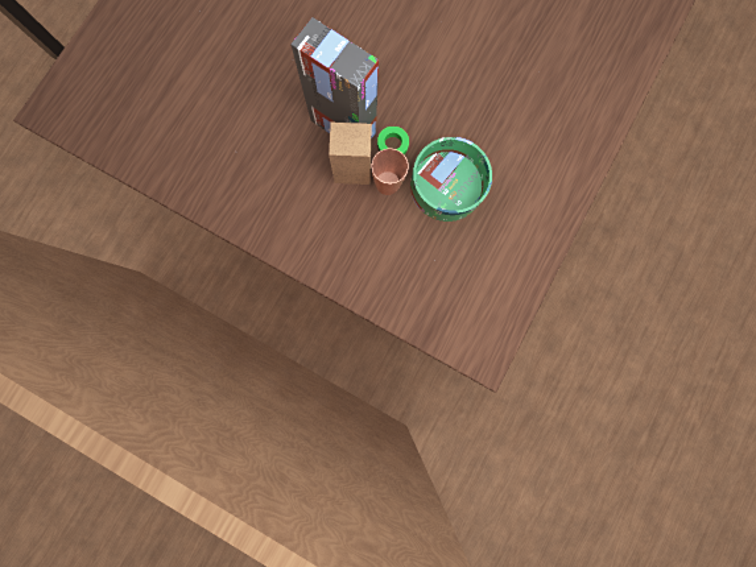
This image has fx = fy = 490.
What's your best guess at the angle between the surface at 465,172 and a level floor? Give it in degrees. approx. 0 degrees
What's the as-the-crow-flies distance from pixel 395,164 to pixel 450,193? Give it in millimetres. approx. 114 millimetres
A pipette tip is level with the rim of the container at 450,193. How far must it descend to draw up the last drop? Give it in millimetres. approx. 56 millimetres
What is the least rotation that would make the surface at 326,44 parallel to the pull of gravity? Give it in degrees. approx. 90 degrees
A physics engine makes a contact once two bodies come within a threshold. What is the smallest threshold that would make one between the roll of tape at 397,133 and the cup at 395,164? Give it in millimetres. approx. 21 millimetres
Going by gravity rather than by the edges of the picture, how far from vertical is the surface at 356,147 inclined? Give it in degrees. approx. 90 degrees
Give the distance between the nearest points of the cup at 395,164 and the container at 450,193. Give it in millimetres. approx. 12 millimetres
